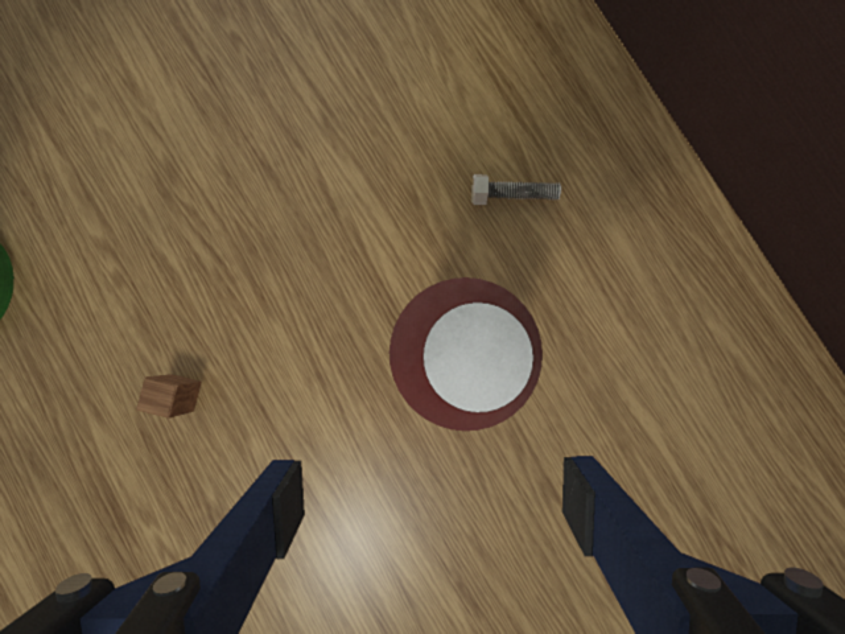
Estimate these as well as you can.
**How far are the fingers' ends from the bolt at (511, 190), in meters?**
Roughly 0.242 metres.

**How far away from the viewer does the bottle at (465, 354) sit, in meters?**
Roughly 0.126 metres.

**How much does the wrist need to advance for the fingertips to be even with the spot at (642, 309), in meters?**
Roughly 0.207 metres.

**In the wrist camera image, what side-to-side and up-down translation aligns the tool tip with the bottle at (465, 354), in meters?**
0.009 metres right; 0.033 metres up.

